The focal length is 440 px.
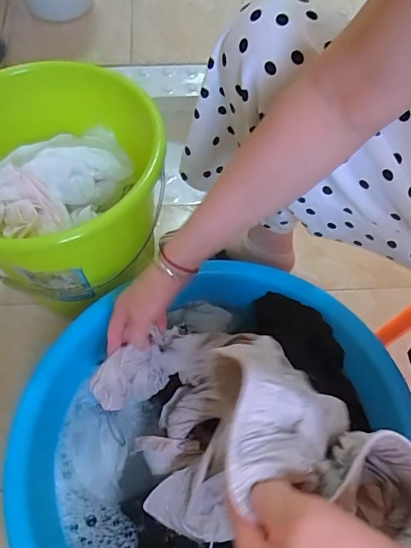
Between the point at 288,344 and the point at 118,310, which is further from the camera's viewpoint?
the point at 288,344

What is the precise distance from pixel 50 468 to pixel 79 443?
44mm

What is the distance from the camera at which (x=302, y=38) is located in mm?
399

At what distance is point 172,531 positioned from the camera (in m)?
0.556

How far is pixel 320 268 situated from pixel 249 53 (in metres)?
0.501

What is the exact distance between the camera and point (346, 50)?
0.321 meters

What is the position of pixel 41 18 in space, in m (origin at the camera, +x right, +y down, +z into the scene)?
(-0.413, -0.648, 1.150)

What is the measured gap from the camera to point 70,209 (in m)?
0.665

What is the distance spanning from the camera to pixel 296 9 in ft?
1.322

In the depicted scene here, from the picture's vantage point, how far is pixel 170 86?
107.3 centimetres

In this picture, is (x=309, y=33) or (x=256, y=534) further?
(x=309, y=33)

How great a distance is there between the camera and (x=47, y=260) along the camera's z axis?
53.5 centimetres

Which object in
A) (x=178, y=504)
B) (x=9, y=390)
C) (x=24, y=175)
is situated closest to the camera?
(x=178, y=504)

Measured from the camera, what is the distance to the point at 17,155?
661mm

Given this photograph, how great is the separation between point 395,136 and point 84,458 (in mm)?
536

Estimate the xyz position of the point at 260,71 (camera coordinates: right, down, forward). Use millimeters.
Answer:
(52, -190, 417)

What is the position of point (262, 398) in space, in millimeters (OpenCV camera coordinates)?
(32, 69, 245)

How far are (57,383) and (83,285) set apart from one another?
0.140 metres

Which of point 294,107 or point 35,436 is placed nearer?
point 294,107

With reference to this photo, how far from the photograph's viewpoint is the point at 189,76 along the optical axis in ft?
3.549

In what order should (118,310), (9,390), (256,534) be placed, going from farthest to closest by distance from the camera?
(9,390) → (118,310) → (256,534)

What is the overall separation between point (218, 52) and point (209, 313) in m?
0.368

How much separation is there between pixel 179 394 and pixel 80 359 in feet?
0.503
